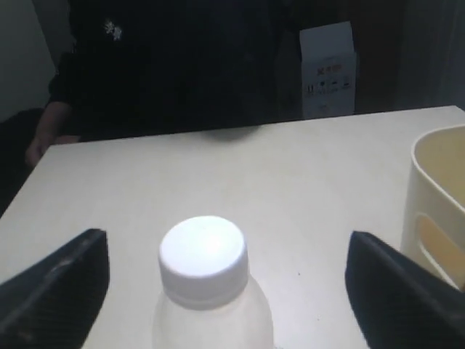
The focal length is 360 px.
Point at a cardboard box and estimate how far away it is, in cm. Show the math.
Location: (328, 52)
Edges: (302, 71), (356, 69)
Apparent size = sqrt((356 - 302)^2 + (71 - 69)^2) = 54 px
True size ≈ 21.3 cm
Distance = focal length * true size / apparent size = 360 * 21.3 / 54 = 142.0 cm
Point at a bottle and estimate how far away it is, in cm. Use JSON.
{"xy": [212, 307], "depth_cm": 15.8}
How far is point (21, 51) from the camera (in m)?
1.00
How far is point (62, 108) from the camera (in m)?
0.84
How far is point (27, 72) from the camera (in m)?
1.02
